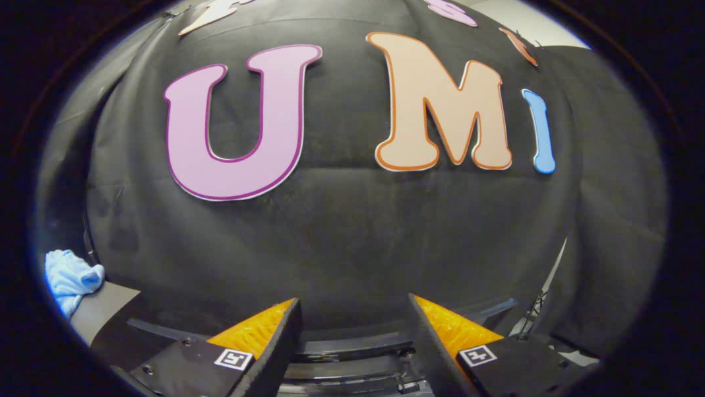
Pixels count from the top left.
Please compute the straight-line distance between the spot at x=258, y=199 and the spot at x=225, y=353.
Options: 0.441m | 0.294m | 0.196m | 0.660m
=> 0.294m
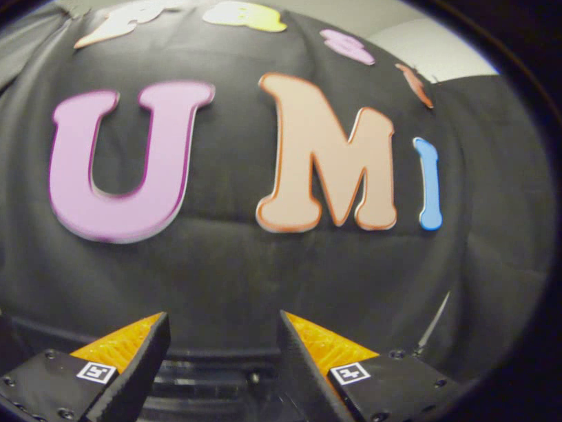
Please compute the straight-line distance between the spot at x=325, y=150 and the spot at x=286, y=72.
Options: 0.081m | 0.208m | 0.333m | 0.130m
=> 0.208m
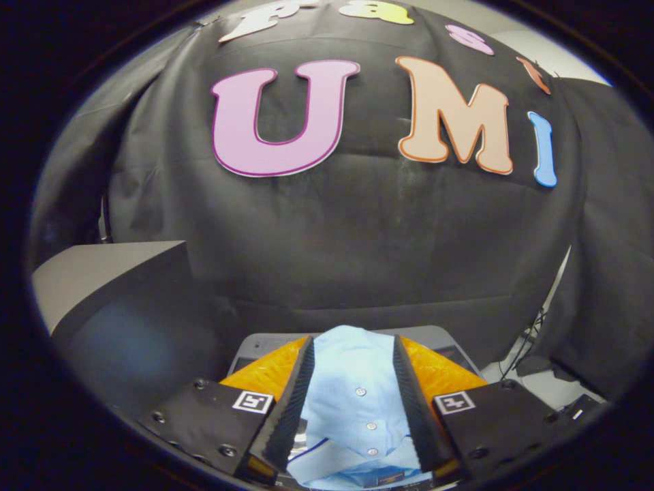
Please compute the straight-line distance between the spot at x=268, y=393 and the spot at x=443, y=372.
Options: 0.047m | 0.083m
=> 0.083m
